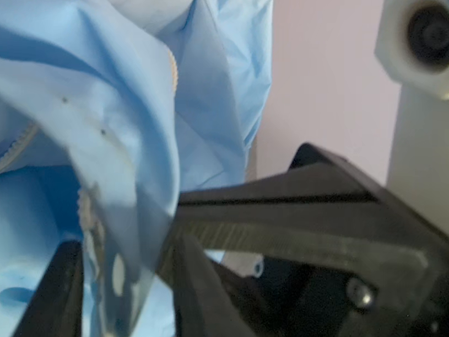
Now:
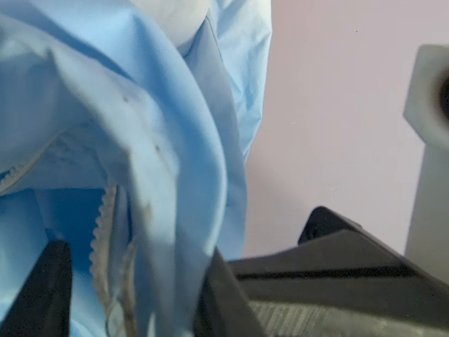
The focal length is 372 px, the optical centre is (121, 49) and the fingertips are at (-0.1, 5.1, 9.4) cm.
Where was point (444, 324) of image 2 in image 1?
[383, 241]
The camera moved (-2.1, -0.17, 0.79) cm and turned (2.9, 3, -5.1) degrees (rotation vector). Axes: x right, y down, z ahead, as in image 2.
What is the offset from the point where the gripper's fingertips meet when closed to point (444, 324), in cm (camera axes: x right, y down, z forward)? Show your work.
Match in image 1: (383, 241)
Lens distortion: small
With the camera's turn undone = (383, 241) rotated by (-2.9, -3, 5.1) degrees = (343, 280)
Parallax in x = 343 − 444 = -101 px
Pixels from centre = 343 − 121 = 222 px
Depth = (focal length × move right − pixels from centre × move ahead) / parallax = (372 × (-2.1) − 222 × 0.79) / (-101) = (-781.2 − 175.38) / (-101) = -956.58 / (-101) = 9.5 cm
Right of the camera ≈ 8.2 cm
Down from the camera ≈ 6.6 cm
From the fingertips = (right, down, depth) − fingertips = (8.2, 6.6, 9.5) − (-0.1, 5.1, 9.4) = (8.3, 1.5, 0.1) cm
If I closed now, would that point be between the fingertips? no
